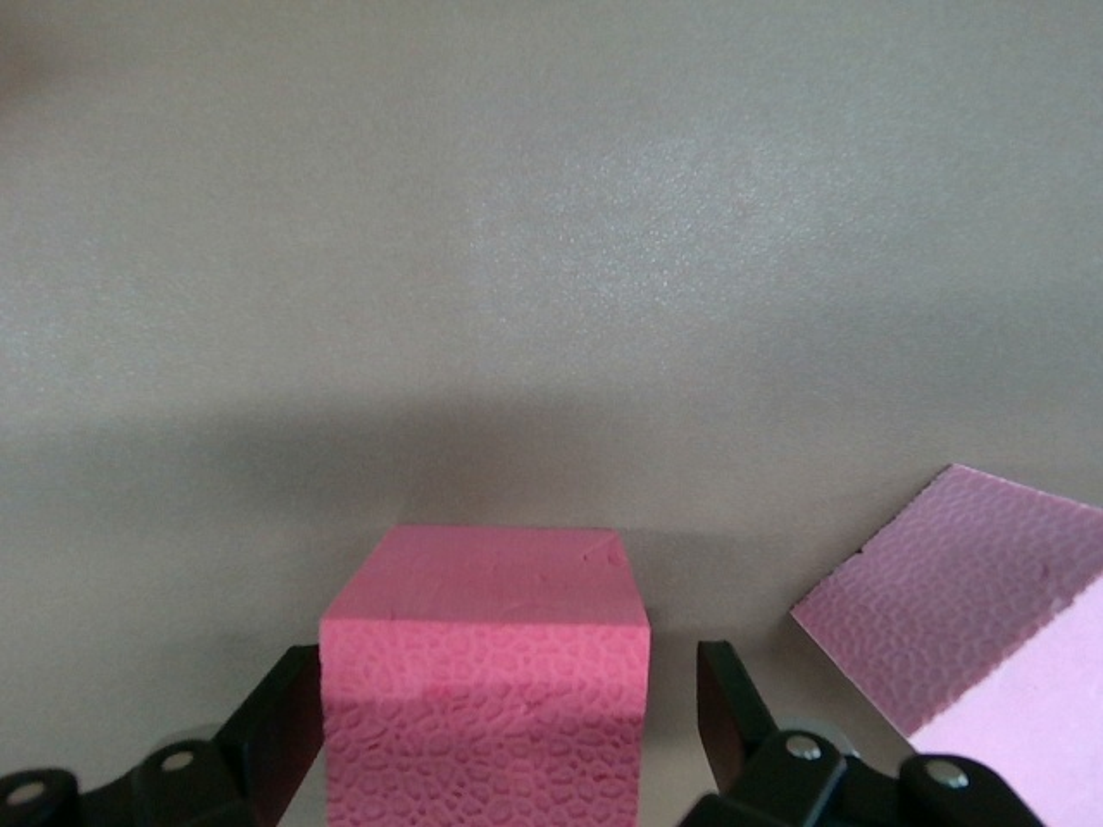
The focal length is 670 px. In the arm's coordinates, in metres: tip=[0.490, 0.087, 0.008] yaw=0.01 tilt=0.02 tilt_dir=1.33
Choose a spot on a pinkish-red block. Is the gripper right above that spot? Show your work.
Pinkish-red block: at (485, 650)
Where the gripper would land: (511, 658)
Error right in the image ~ -0.002 m
Error up in the image ~ 0.022 m
Image right, in the arm's axes = (cos(yaw), sin(yaw)) = (cos(0.01), sin(0.01)) = (1.000, 0.010)
Image up, in the arm's axes = (-sin(yaw), cos(yaw)) = (-0.010, 1.000)
Move = error right * image right + error up * image up = -0.002 * (1.000, 0.010) + 0.022 * (-0.010, 1.000) = (-0.002, 0.022) m
Goal = tip + move = (0.490, 0.087) + (-0.002, 0.022) = (0.488, 0.109) m
Length of the move = sqrt((-0.002)**2 + 0.022**2) = 0.022 m
Lined up (within 0.02 m)? 0.022 >= 0.02, so no
